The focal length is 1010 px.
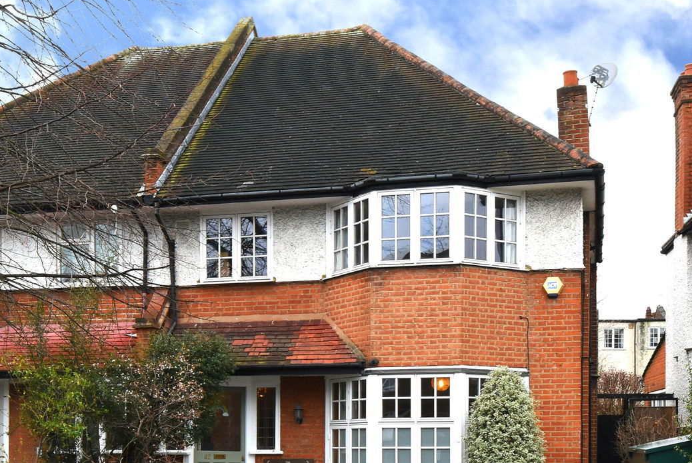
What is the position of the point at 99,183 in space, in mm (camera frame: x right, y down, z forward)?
(-3949, -769, 15991)

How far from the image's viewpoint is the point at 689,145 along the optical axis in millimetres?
23863

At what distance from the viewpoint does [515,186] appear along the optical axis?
16783mm

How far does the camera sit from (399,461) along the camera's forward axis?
16048mm

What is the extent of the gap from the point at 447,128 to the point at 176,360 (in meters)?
6.67

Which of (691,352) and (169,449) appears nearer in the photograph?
(169,449)

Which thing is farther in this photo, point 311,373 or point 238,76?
point 238,76

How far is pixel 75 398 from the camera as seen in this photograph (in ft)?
47.7

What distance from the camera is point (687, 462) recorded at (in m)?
16.4

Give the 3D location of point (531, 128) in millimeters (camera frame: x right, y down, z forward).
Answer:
(3258, -1801, 17881)

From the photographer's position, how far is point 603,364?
5661cm

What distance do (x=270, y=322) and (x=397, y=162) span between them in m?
3.61

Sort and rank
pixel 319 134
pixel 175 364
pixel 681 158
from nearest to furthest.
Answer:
1. pixel 175 364
2. pixel 319 134
3. pixel 681 158

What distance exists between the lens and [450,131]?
18.3 meters

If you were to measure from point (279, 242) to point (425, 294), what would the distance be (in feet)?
10.3

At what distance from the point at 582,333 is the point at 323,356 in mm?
4423

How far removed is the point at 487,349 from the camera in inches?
644

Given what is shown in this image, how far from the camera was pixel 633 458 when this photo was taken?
19278 mm

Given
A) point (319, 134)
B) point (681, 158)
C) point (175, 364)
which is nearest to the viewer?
point (175, 364)

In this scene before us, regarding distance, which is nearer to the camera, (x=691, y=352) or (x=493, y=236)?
(x=493, y=236)

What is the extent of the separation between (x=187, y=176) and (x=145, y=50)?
778cm

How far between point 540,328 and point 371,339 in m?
2.84

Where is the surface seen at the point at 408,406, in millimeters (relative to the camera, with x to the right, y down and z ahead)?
(1008, 2836, 16251)
